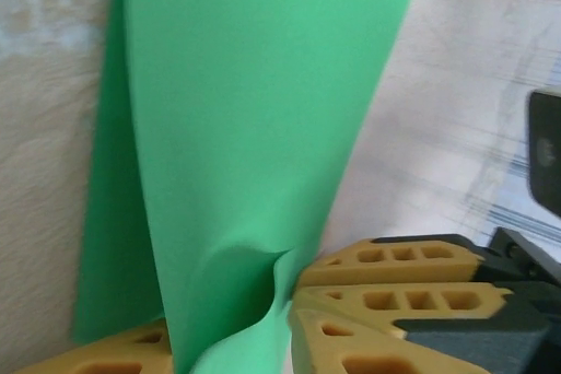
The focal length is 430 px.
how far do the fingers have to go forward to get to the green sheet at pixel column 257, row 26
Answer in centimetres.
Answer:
2.4 cm.
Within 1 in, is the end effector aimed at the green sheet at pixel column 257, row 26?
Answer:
No.
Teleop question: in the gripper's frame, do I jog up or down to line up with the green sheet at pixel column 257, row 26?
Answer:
Up.
